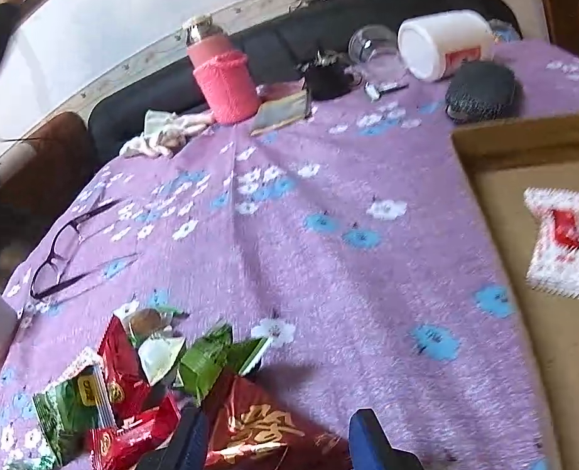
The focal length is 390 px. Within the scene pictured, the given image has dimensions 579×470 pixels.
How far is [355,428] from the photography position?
10.1cm

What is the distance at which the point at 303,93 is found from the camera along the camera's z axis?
22.04 inches

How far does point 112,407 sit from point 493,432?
20.5 cm

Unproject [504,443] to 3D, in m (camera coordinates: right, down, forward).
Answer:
(0.089, 0.078, 0.121)

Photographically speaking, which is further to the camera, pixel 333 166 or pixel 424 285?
pixel 333 166

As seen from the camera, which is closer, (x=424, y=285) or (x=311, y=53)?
(x=424, y=285)

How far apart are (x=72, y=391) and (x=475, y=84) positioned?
16.47 inches

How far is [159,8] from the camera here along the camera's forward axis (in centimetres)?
147.8

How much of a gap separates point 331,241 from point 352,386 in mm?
109

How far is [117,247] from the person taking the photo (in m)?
0.395

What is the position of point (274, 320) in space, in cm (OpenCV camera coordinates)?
(-0.9, 5.0, 22.0)

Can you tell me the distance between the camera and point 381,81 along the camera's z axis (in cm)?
50.2

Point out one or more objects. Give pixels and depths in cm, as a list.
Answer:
- pink flask (220, 79): 55.3 cm
- white-and-red packet (559, 242): 16.9 cm

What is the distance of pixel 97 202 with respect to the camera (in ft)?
1.858

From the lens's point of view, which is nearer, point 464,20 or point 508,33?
point 464,20

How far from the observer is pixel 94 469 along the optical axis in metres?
0.168

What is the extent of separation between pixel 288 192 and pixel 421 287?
15.7 centimetres

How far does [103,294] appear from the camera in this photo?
334 mm
